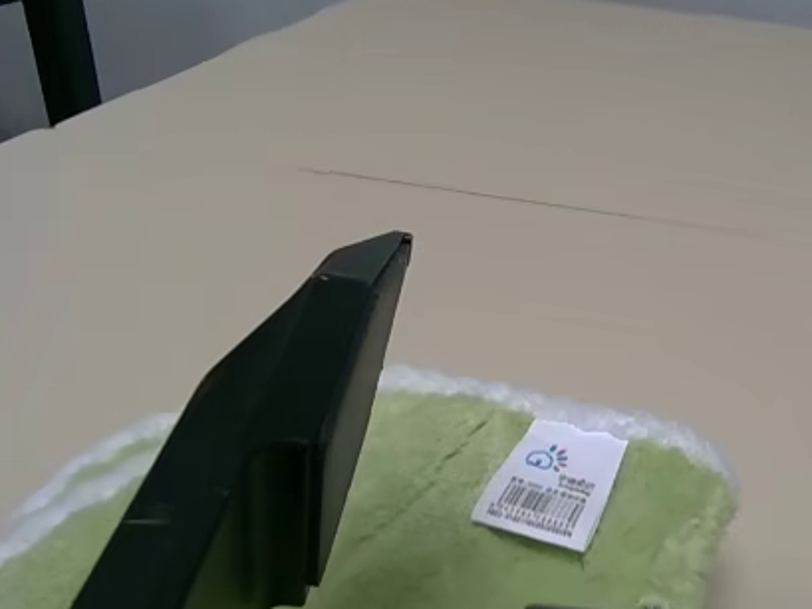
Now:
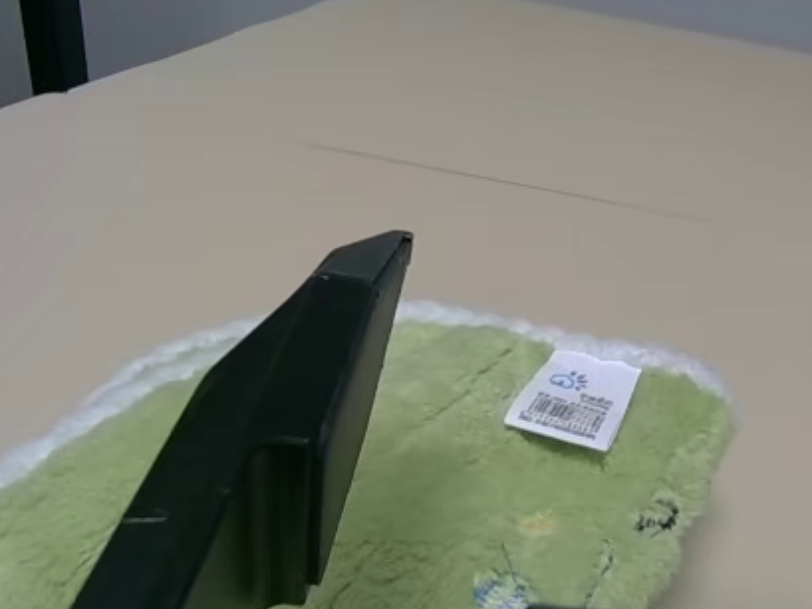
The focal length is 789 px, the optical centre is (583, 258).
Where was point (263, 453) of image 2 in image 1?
on the gripper
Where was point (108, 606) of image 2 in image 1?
on the gripper
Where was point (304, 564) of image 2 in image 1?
on the gripper
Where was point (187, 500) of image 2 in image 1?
on the gripper
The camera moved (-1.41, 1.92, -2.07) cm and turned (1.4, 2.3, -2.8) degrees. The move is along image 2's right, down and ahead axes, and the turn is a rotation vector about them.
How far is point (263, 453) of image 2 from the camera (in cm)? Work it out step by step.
In image 1: it moves with the camera, so can't triangulate
Depth by eye ≈ 7.6 cm
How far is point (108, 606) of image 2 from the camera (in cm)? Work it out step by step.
In image 1: it moves with the camera, so can't triangulate
Depth by eye ≈ 6.0 cm
